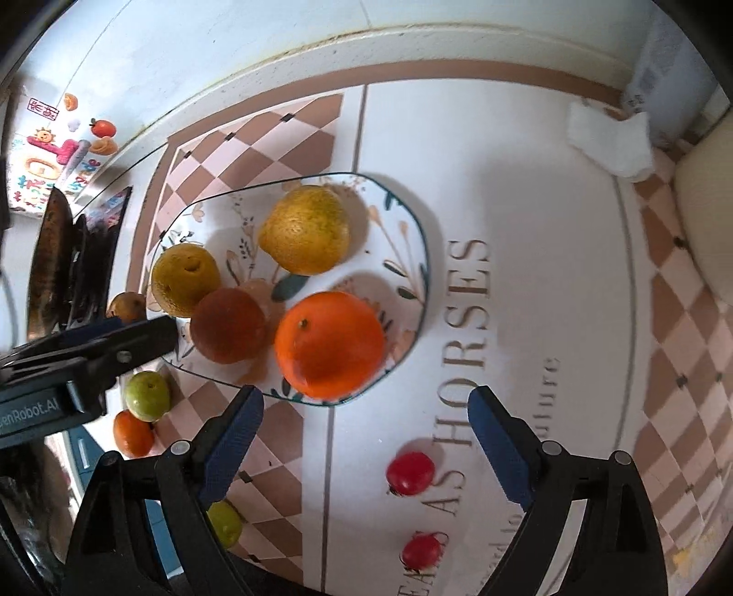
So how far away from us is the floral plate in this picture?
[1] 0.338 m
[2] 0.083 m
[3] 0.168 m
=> 3
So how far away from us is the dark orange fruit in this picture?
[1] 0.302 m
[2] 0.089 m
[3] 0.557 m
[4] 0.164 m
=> 4
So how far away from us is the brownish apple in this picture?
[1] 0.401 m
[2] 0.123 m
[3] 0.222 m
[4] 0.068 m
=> 3
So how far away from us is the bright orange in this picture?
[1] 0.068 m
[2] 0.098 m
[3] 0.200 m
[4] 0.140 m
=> 4
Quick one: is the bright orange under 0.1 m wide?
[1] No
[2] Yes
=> 2
